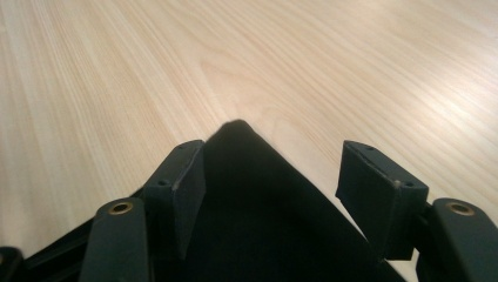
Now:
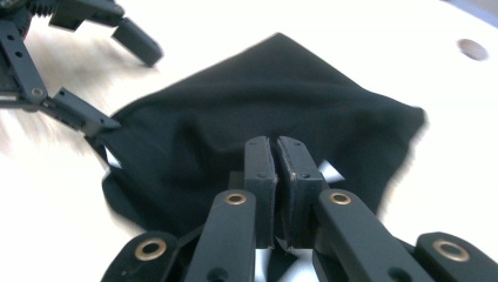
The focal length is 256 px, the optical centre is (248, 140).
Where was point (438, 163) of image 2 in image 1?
out of view
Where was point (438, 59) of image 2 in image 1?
out of view
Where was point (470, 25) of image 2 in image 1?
out of view
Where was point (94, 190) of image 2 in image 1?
out of view
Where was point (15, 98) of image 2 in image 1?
out of view
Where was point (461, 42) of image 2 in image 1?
out of view
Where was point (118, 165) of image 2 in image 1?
out of view
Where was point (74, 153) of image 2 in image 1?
out of view
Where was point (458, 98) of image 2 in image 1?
out of view
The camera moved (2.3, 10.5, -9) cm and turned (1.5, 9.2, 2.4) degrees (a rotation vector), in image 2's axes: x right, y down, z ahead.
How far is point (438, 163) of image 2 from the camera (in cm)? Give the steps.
Same point in image 1: out of view, so can't triangulate
Estimated depth ~ 21.5 cm
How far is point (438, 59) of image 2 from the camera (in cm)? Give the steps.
Same point in image 1: out of view, so can't triangulate
Estimated depth ~ 29.5 cm
